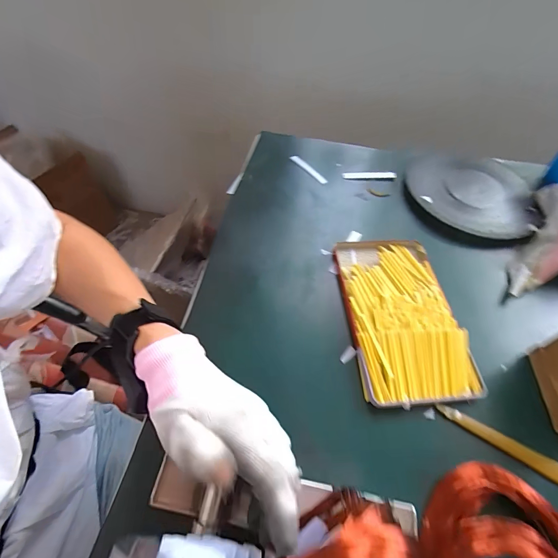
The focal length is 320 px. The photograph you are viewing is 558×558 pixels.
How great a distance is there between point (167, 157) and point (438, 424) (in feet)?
3.358

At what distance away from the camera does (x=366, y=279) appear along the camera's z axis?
0.384 meters

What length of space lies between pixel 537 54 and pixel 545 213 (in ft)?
1.787

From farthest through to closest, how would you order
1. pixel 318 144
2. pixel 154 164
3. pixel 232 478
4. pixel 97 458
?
pixel 154 164
pixel 318 144
pixel 97 458
pixel 232 478

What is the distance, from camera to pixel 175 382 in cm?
23.5

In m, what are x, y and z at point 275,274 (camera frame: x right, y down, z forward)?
(-0.004, -0.006, 0.398)

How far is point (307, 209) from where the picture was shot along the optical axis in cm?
45.8

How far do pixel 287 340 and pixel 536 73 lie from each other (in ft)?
3.015

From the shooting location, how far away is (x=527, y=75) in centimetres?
77.3

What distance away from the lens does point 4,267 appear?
0.240 meters

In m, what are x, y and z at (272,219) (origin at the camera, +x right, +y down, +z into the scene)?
(-0.009, -0.082, 0.447)

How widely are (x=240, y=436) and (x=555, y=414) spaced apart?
0.306 metres

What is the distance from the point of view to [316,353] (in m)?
0.347

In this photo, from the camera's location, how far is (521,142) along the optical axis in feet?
2.984

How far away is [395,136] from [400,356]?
0.827m

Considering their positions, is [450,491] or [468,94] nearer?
[450,491]

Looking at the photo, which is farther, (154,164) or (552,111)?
(154,164)

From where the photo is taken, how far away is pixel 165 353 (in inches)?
9.82

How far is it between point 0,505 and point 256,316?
24.7 centimetres

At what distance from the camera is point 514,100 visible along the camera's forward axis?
0.824m

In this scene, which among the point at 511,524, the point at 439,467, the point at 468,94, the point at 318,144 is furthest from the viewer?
the point at 468,94

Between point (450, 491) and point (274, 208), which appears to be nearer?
point (450, 491)

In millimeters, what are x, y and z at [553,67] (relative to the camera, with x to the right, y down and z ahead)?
(636, -491, 749)
